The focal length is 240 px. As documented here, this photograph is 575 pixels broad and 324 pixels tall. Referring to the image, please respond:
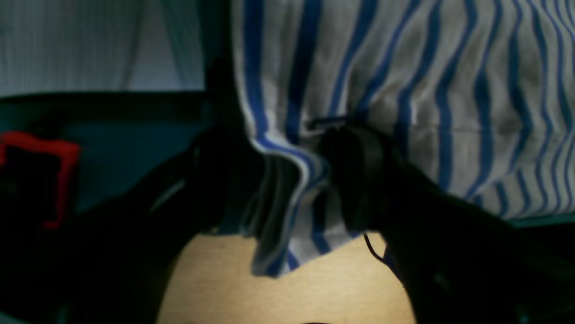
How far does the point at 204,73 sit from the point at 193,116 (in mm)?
21

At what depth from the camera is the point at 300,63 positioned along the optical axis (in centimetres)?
10.4

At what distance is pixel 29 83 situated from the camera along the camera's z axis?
0.094 metres

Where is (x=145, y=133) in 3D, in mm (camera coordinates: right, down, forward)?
(-68, -14, 113)

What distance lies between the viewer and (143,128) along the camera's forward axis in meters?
0.112

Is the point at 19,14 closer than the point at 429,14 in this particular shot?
Yes

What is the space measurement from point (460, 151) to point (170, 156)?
148 millimetres

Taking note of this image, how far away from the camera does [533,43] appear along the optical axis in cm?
12.9

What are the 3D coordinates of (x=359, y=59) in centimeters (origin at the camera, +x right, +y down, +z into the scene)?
(3.0, -4.7, 11.0)

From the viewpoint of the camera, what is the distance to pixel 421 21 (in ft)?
0.370

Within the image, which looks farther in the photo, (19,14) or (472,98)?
(472,98)

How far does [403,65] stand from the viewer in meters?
0.115

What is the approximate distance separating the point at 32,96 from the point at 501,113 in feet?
0.735

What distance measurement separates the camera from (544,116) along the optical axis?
13.9 cm

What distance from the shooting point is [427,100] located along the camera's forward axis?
0.401 feet

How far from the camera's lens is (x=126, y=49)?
0.098 meters

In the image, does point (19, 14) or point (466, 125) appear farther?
point (466, 125)

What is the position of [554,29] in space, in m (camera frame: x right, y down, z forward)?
(0.144, -0.074, 0.131)

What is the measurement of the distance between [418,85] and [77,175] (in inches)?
6.56

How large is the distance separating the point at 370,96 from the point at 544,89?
0.364 ft

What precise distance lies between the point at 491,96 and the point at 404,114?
0.057 meters
